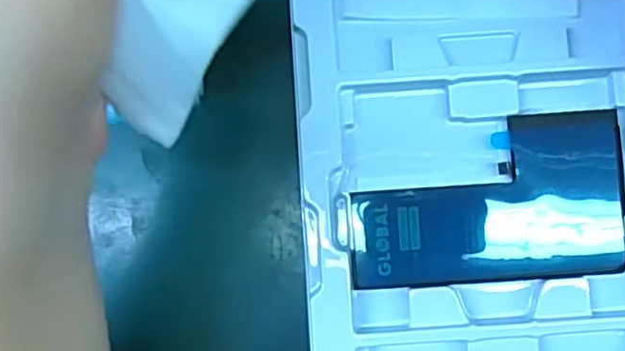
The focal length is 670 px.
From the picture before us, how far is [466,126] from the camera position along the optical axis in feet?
0.89

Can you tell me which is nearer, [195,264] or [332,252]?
[332,252]

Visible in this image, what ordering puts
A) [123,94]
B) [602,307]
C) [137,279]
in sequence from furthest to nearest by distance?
[137,279] > [602,307] > [123,94]

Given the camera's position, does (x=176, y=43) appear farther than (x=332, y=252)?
No

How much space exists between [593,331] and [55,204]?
198mm

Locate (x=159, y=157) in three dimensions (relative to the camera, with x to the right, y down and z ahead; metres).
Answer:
(-0.066, -0.007, 0.305)

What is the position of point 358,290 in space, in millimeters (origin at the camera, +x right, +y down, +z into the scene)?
(19, 47, 269)

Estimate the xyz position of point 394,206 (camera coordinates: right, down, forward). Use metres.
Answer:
(0.034, 0.013, 0.267)

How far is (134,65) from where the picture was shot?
0.21 metres

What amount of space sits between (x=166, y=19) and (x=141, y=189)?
0.10 meters

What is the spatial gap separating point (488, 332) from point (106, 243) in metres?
0.17

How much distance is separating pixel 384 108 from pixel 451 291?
7.9 cm

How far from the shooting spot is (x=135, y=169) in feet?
1.00

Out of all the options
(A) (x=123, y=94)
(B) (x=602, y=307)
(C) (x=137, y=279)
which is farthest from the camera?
(C) (x=137, y=279)

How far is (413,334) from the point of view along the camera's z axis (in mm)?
257

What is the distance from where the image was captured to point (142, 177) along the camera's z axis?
11.99 inches

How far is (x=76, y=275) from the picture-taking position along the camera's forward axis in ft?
0.72

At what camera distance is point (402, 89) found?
0.27 metres

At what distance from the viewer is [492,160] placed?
265 millimetres

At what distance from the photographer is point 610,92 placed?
0.859 ft

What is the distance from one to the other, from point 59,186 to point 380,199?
123mm

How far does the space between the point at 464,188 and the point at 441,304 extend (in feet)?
0.16

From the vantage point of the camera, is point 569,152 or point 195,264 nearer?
point 569,152
